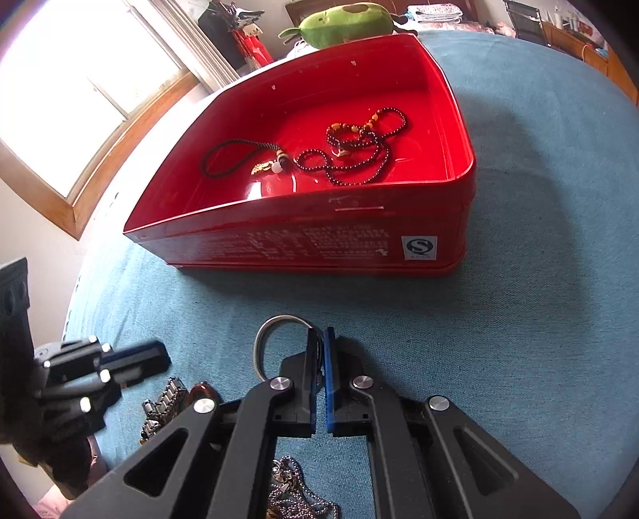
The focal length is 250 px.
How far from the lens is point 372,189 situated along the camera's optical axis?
72mm

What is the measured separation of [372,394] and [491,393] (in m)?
0.07

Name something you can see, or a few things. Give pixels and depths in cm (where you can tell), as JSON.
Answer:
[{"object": "red box", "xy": [311, 239], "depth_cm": 10.9}, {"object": "green plush toy", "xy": [347, 19]}, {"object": "silver bangle", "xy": [275, 330]}, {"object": "black cord pendant", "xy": [248, 157]}, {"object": "window", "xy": [80, 92]}]

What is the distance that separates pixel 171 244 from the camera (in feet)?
0.50

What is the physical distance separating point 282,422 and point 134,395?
0.22m

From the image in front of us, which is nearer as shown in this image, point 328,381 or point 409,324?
point 328,381

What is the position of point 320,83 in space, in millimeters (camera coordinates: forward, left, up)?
(218, -2, 214)

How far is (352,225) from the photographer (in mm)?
93

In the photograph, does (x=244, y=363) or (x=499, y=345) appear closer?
(x=499, y=345)

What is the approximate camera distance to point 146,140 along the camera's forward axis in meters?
1.11

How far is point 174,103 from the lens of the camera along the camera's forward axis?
1215mm

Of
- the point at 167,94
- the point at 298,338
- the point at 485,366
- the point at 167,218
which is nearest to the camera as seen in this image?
the point at 485,366

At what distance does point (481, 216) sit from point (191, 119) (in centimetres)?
69.6

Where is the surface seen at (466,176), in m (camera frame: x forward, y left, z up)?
(0.060, -0.044, 0.029)

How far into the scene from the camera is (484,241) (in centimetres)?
11.4

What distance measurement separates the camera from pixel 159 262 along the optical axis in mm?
230

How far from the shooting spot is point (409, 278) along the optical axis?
0.406 ft

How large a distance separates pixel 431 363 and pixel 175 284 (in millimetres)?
215
